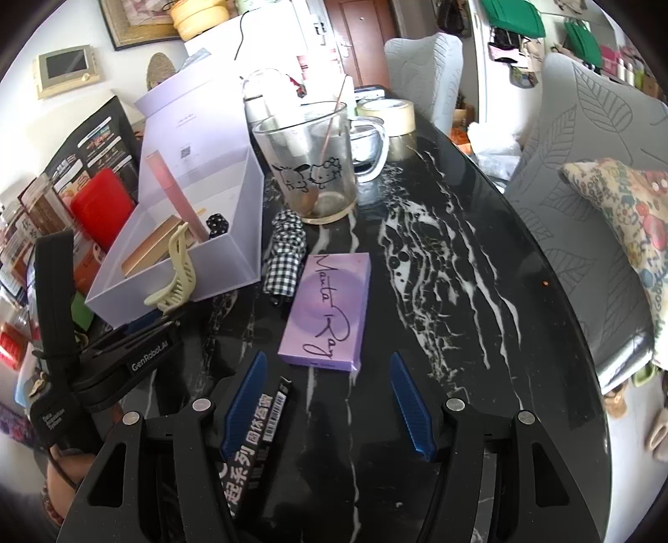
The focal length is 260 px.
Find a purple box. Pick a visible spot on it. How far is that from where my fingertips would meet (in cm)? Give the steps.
Where the fingertips would meet: at (330, 356), depth ≈ 12.9 cm
Purple box: at (323, 332), depth ≈ 16.3 cm
Forward = object depth − fingertip depth = 16.3 − 12.9 = 3.4 cm
Right of the fingertips ≈ -0.4 cm
Down from the fingertips ≈ -0.6 cm
Straight-line distance = √(forward² + right² + down²) = √(3.4² + (-0.4)² + (-0.6)²) = 3.5 cm
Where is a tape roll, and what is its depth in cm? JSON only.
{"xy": [397, 114], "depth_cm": 34.4}
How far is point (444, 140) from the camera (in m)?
0.335
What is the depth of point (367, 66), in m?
2.614
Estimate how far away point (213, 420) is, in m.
0.069
